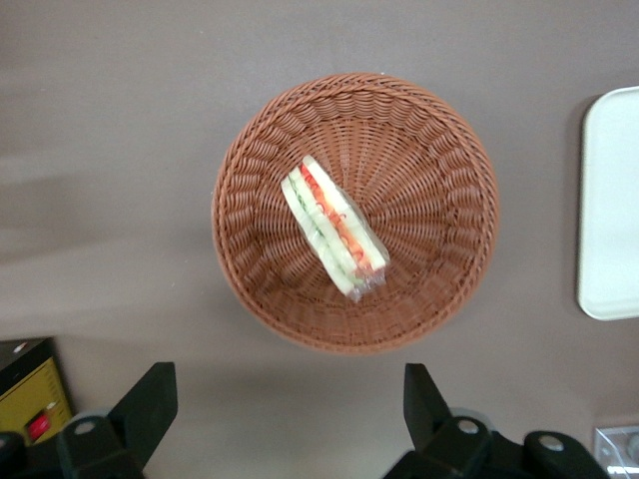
- am i right that the sandwich @ x=332, y=228 is further from camera than the tray @ x=611, y=200
- No.
- Say the depth of the basket @ x=250, y=249. In centimeters, please.
- The range from the camera to the basket @ x=250, y=249 is 43.4 cm.
- Camera-to-surface at x=75, y=115 range? In centimeters, please.
- Relative to the camera, the surface at x=75, y=115 sits at a depth of 42.2 cm.
- Looking at this photo, what's the depth of the surface at x=505, y=84? In centimeters, please.
- Looking through the camera, the surface at x=505, y=84 is about 41.0 cm away.
- What's the camera depth reading for the surface at x=372, y=334? In centimeters, please.
- By my estimate, the surface at x=372, y=334 is 44.2 cm from the camera.
